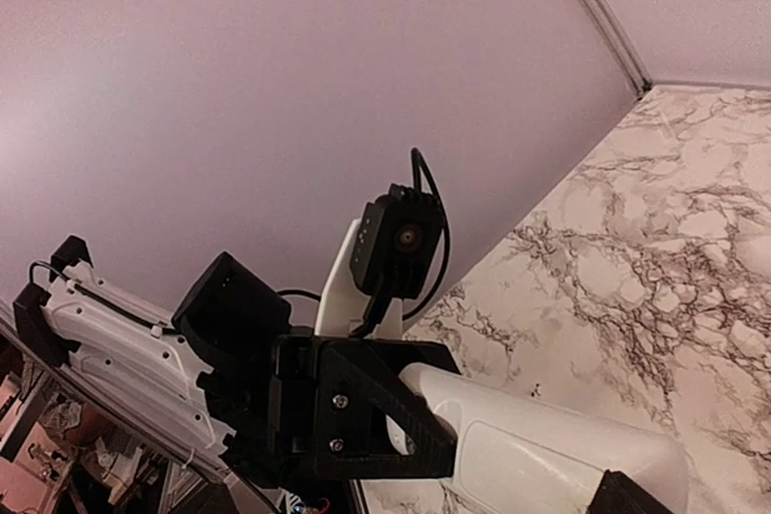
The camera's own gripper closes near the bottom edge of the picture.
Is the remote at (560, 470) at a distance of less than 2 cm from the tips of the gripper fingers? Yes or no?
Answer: No
